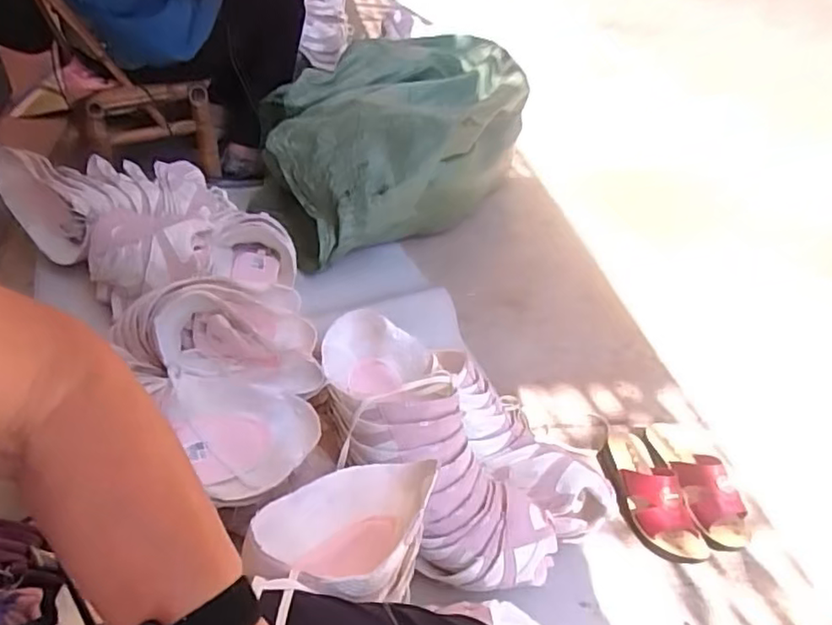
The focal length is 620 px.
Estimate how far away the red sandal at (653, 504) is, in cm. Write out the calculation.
Edges: (616, 428), (680, 564)
Actual span ≈ 22.7 cm
Span in pixels = √((680 - 616)² + (564 - 428)²) = 150 px
Distance = focal length × actual span / span in pixels = 620 × 22.7 / 150 = 93.8 cm
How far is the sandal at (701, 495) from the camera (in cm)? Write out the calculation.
Edges: (658, 425), (738, 552)
Actual span ≈ 23.4 cm
Span in pixels = √((738 - 658)² + (552 - 425)²) = 150 px
Distance = focal length × actual span / span in pixels = 620 × 23.4 / 150 = 96.7 cm
